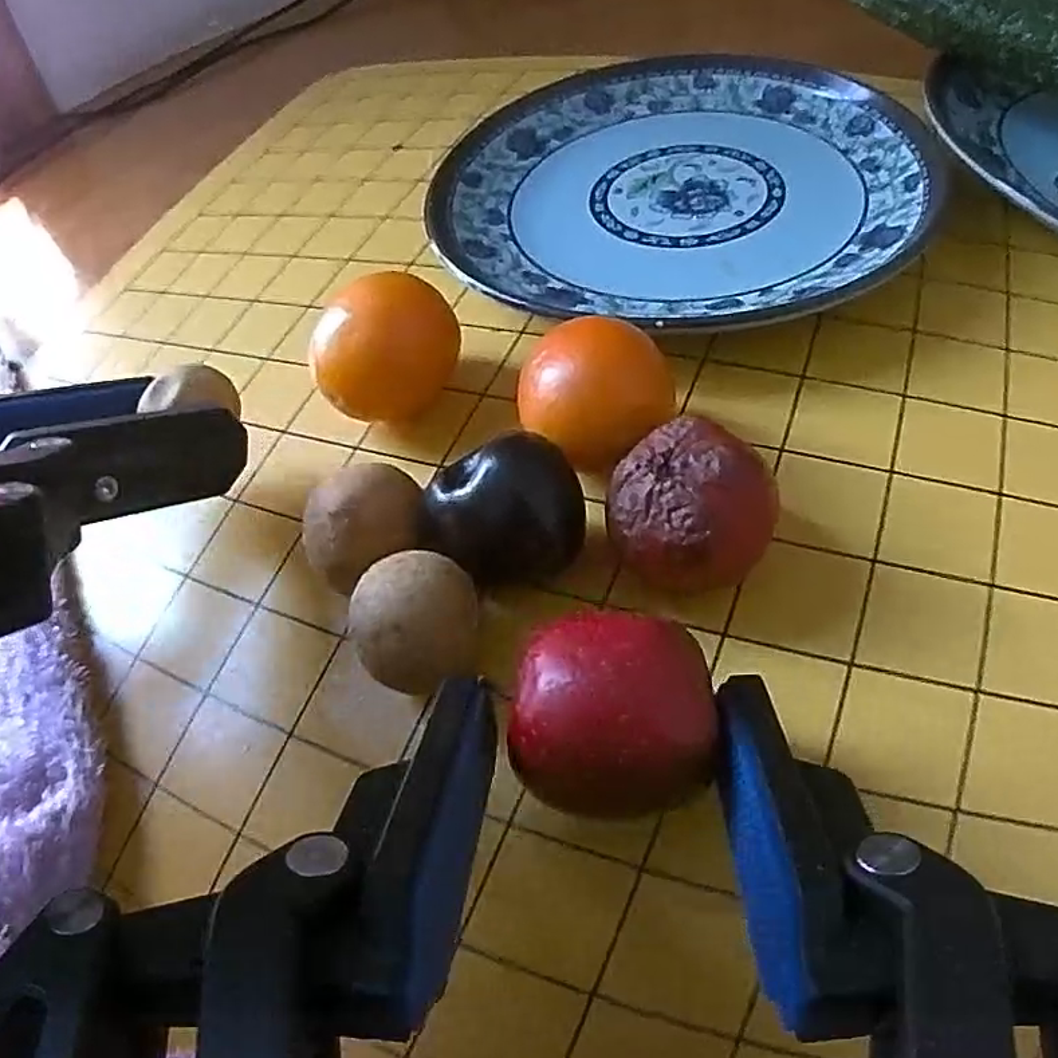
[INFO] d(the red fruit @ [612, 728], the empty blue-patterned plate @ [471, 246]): 0.15m
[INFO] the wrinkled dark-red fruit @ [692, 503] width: 0.03m
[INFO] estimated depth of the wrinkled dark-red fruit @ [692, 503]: 0.13m
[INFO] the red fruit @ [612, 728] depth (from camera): 0.10m
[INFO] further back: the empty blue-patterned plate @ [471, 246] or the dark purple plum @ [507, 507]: the empty blue-patterned plate
